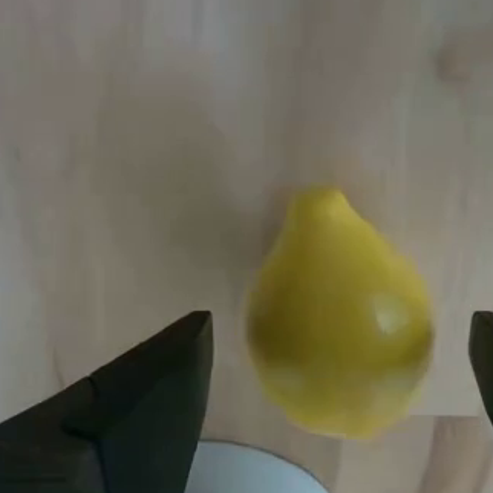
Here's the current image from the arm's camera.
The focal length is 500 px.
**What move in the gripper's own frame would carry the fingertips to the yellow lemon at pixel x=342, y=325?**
You'd move 0.004 meters to the left, 0.003 meters up and 0.003 meters back.

